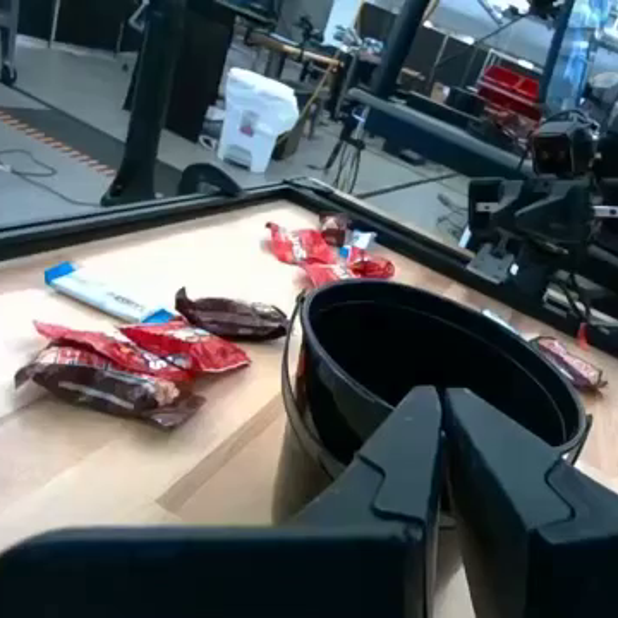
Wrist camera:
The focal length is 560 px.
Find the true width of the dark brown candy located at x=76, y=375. 2.7 centimetres
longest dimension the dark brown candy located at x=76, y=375 9.0 centimetres
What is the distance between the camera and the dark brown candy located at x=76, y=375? 30.4 centimetres
